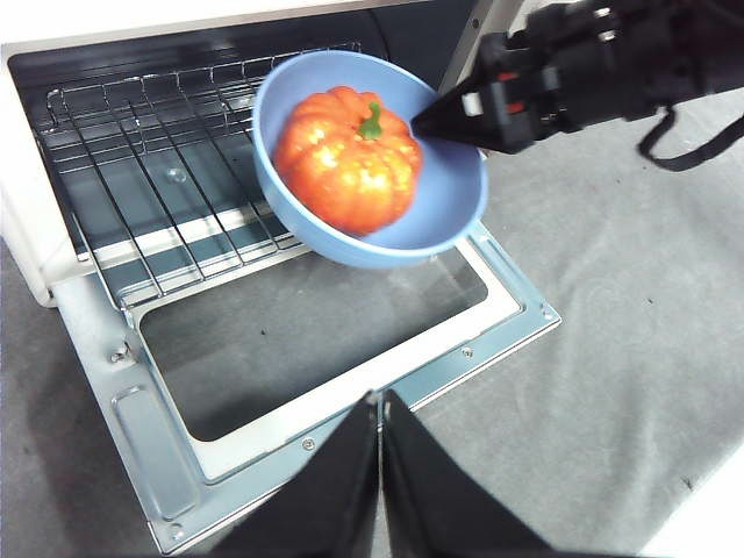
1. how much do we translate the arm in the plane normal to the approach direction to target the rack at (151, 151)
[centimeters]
left: 17.0; up: 2.3
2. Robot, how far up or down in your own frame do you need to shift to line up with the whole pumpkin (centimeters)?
up: 3.1
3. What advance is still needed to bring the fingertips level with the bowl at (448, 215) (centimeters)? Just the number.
21.6
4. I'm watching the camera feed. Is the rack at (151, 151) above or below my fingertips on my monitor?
above
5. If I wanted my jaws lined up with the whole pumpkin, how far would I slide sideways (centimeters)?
left: 1.9
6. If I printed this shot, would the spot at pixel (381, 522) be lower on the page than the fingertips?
yes
